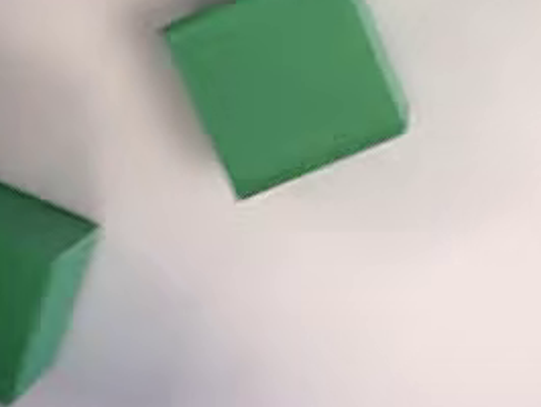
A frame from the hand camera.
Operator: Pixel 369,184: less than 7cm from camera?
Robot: No.
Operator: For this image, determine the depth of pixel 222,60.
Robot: Roughly 14.0cm.
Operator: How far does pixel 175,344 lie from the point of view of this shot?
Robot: Close to 16.0cm.
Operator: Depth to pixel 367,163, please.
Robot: It's about 15.4cm away.
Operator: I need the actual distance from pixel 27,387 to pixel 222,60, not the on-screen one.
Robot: I get 5.1cm.
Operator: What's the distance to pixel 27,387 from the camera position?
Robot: The depth is 14.8cm.
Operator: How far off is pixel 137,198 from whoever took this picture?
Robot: The depth is 15.8cm.
